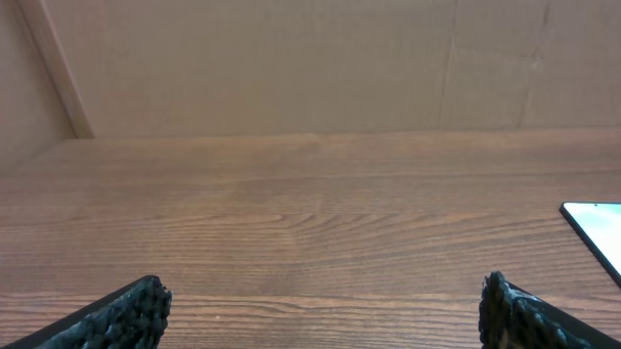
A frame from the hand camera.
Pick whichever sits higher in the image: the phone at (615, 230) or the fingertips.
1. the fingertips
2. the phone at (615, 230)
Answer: 2. the phone at (615, 230)
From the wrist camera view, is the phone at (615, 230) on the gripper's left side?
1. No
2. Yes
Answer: 1. No
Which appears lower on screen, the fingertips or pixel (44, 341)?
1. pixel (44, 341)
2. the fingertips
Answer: 1. pixel (44, 341)
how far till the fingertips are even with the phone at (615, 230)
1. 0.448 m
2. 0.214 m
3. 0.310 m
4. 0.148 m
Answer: 2. 0.214 m
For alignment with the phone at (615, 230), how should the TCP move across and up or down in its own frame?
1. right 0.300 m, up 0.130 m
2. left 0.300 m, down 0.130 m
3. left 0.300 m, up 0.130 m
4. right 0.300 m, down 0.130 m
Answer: 4. right 0.300 m, down 0.130 m
